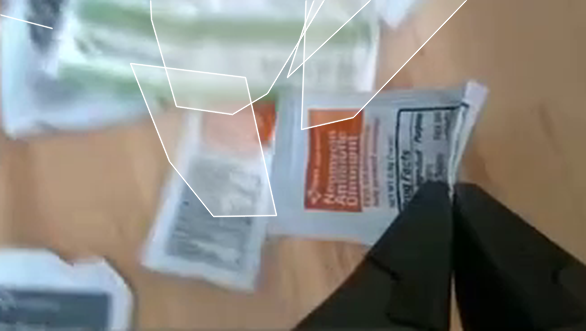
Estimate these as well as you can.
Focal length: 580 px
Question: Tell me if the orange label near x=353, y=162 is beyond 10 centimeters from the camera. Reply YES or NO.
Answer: YES

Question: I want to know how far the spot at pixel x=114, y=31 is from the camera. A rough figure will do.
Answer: 17 centimeters

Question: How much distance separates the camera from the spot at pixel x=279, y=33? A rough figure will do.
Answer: 16 centimeters

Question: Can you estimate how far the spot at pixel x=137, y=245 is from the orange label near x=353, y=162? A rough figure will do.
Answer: 6 centimeters

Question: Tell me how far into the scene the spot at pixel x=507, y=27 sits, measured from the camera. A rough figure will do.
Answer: 14 centimeters

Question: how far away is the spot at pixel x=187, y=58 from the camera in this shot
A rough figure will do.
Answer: 17 centimeters

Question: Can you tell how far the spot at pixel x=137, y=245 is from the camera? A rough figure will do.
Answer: 17 centimeters

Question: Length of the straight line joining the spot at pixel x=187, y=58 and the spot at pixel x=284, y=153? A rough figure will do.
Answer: 4 centimeters

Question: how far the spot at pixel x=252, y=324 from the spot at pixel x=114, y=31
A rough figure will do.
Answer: 9 centimeters

